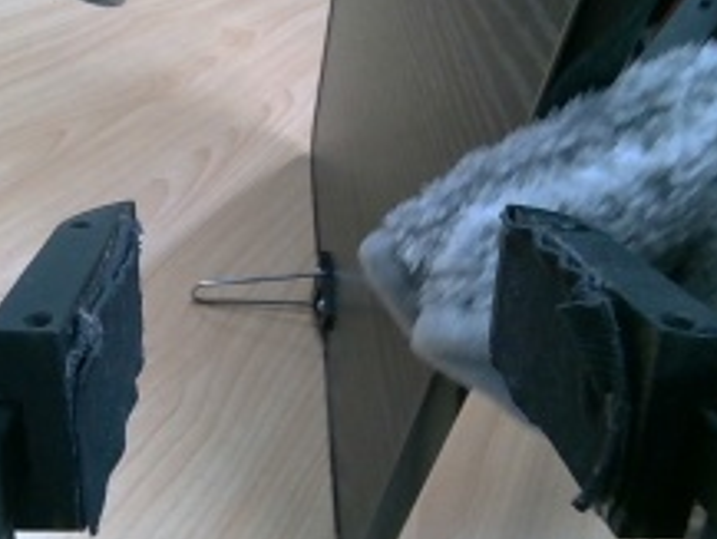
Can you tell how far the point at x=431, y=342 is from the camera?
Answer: 130mm
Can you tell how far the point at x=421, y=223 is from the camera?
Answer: 133mm
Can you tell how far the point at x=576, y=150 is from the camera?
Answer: 124mm
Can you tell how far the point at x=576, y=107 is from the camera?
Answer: 129mm
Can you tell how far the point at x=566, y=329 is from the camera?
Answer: 85mm
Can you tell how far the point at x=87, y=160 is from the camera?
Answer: 390mm
